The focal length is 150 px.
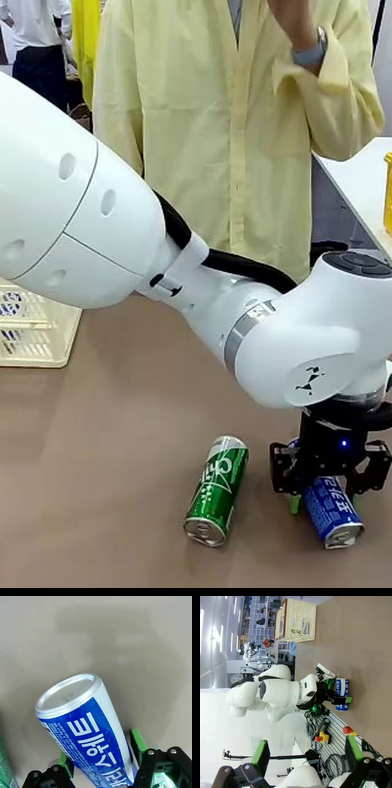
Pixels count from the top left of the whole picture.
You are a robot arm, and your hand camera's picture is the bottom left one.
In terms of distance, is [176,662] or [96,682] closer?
[96,682]

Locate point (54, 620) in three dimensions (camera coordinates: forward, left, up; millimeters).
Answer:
(100, 32, 56)

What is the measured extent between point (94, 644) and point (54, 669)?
3.9cm

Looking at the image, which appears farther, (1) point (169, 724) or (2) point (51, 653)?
(1) point (169, 724)

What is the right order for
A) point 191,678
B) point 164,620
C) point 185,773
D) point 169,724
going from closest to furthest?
1. point 185,773
2. point 164,620
3. point 191,678
4. point 169,724

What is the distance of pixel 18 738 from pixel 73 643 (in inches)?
4.70

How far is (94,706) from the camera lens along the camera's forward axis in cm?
8.0

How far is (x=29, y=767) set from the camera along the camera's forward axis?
0.164 meters

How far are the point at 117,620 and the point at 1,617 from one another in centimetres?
9.7

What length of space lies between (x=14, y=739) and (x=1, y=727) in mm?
21

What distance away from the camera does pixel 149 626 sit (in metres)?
0.110

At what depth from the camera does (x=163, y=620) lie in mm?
108

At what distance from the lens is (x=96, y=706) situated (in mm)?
81

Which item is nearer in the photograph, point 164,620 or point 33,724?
point 164,620

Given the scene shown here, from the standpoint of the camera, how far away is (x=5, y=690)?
0.118 meters

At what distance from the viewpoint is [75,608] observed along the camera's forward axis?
9.8 centimetres

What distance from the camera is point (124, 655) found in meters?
0.119

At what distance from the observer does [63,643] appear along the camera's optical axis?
10.9cm

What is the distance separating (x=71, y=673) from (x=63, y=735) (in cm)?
5.5

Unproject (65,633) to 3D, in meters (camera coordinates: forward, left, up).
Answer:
(0.106, 0.024, 0.046)

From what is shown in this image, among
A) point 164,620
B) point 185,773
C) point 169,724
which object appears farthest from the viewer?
point 169,724

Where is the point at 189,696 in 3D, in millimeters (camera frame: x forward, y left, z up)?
(146, -110, -5)
